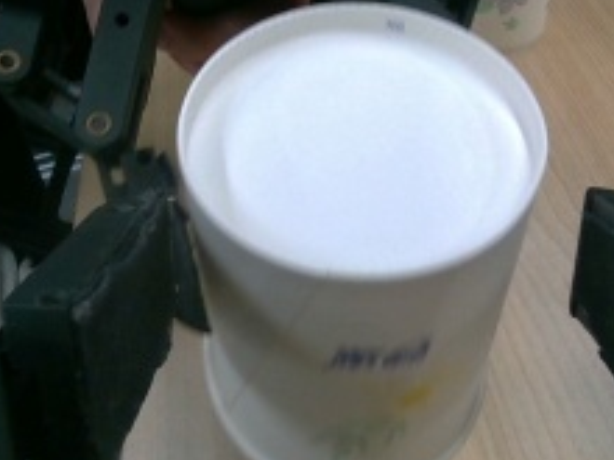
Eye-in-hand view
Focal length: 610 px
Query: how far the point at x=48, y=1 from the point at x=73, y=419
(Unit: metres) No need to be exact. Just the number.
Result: 0.10
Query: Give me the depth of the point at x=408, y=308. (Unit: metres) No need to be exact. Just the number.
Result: 0.11
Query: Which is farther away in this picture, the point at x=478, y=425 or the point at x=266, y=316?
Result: point at x=478, y=425
